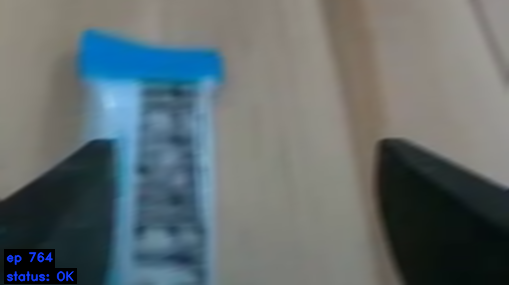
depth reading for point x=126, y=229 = 0.117 meters
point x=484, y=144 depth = 0.147 meters
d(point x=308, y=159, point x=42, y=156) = 0.060 meters
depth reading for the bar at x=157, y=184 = 0.123 meters
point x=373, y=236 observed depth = 0.132 meters
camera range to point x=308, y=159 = 0.139 meters
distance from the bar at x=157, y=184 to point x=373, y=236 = 0.047 meters
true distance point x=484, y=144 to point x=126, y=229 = 0.087 meters
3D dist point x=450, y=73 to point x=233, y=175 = 0.064 meters
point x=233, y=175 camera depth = 0.134 meters
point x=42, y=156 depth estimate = 0.130 meters
